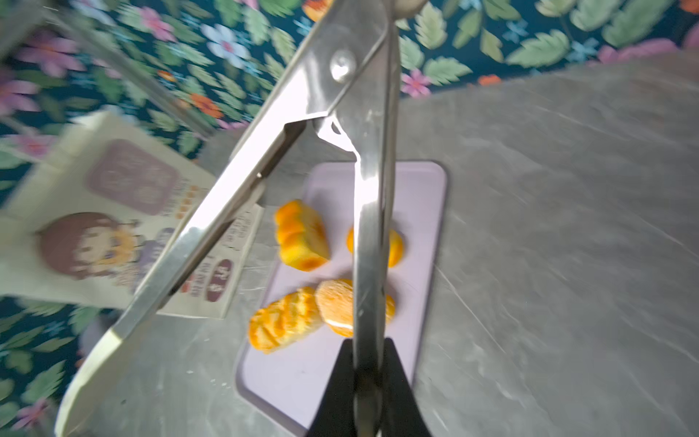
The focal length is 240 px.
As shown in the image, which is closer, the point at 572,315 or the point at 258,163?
the point at 258,163

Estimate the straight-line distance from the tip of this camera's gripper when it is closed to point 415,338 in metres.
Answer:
0.244

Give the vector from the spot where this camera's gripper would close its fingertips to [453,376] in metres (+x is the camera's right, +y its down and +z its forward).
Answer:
(0.104, 0.121, 0.181)

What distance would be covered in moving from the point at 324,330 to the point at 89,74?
0.802 m

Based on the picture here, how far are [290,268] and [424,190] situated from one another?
0.269 meters

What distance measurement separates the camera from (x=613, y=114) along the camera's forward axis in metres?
0.326

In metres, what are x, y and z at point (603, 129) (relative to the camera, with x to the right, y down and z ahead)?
(0.321, -0.104, 0.324)

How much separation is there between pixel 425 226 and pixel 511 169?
0.142 m

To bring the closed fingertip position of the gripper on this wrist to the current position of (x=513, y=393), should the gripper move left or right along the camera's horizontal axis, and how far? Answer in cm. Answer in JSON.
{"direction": "right", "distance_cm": 15.4}

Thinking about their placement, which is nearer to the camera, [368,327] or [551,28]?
[368,327]

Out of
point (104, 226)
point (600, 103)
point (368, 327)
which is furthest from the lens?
point (600, 103)

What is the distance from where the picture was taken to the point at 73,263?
27.8 centimetres

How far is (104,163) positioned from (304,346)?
340 mm

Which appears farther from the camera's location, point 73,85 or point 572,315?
point 73,85

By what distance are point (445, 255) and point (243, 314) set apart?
363 mm

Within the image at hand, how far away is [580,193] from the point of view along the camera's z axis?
0.992ft

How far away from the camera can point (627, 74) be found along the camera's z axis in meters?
0.341

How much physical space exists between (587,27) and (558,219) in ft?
0.847

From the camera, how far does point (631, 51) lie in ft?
1.122

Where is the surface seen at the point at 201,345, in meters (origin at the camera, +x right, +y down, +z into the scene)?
(-0.300, 0.233, 0.460)

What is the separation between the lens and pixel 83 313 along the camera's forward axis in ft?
1.967

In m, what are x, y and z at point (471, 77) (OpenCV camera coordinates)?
(0.199, -0.227, 0.442)

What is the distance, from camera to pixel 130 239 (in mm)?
321

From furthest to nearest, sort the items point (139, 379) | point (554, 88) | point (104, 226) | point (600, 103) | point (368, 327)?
point (139, 379), point (554, 88), point (600, 103), point (104, 226), point (368, 327)

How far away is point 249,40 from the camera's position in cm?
50.8

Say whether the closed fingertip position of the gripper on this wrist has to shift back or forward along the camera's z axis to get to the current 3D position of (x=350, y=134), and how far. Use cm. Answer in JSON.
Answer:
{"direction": "back", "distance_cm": 3.0}

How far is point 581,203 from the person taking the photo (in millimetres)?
297
